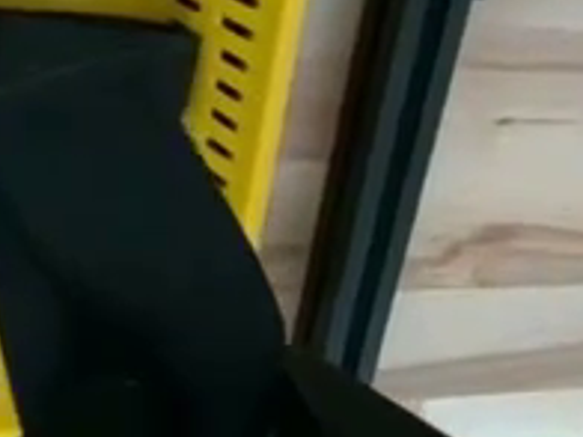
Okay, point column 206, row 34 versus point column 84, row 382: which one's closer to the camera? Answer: Point column 84, row 382
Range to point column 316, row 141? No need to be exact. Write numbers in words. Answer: Twenty-nine centimetres
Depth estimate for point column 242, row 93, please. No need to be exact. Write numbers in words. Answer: Twenty-two centimetres
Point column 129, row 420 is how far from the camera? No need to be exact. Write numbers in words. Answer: Eight centimetres
